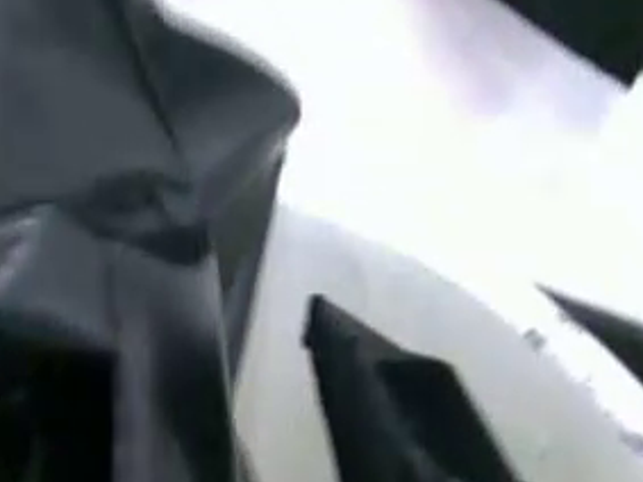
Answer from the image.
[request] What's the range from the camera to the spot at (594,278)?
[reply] It's roughly 56.7 cm from the lens.
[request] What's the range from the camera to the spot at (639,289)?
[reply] It's roughly 56.8 cm from the lens.
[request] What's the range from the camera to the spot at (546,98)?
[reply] It's roughly 50.5 cm from the lens.
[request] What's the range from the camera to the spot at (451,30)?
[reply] It's roughly 48.7 cm from the lens.
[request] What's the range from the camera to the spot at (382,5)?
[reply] It's roughly 48.2 cm from the lens.
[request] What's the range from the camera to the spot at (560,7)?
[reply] It's roughly 42.6 cm from the lens.
